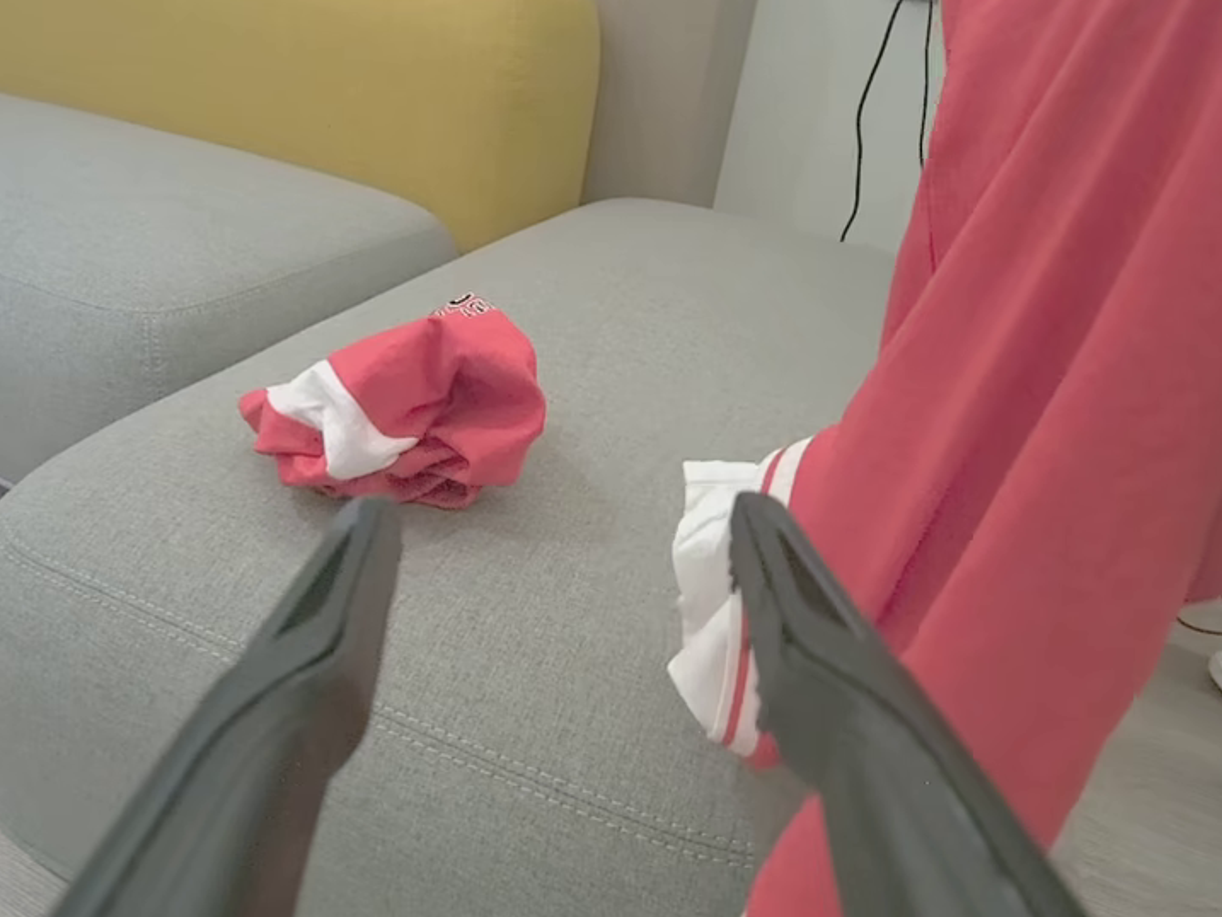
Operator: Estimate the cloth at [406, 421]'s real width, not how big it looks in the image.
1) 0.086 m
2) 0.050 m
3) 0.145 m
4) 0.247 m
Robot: 3
